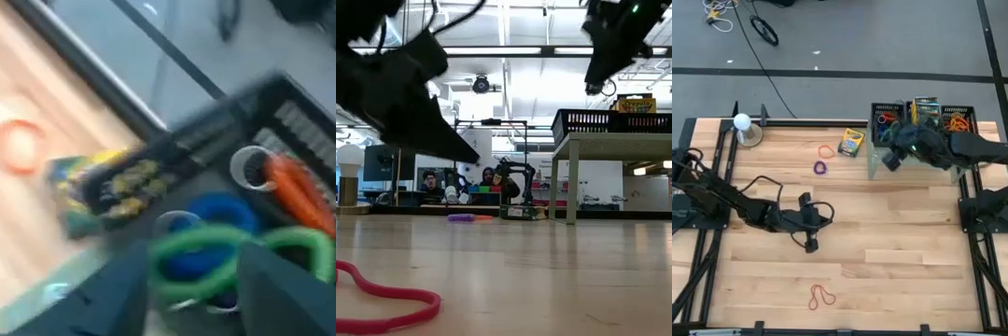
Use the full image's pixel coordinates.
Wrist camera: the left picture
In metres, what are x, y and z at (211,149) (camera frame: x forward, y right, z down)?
(0.233, 0.025, -0.010)

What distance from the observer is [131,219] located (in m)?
0.216

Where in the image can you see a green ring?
[304, 253]

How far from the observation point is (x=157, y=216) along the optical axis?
218mm

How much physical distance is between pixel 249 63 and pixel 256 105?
1.788 m

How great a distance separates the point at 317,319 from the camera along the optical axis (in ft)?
0.214

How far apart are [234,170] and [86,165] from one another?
0.183m

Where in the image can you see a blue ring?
(207, 216)

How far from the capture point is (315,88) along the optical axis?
1.970 metres

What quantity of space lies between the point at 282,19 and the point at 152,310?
2.316 m

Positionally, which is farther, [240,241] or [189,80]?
[189,80]

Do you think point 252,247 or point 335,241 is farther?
point 335,241

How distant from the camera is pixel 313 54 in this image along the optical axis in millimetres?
2121

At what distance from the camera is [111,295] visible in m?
0.070

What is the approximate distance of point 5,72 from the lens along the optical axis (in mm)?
448

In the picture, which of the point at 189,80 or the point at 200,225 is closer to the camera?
the point at 200,225

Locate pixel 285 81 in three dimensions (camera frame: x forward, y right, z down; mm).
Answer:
(241, 70, -51)

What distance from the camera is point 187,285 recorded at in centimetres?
19.2

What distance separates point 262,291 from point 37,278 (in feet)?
0.945
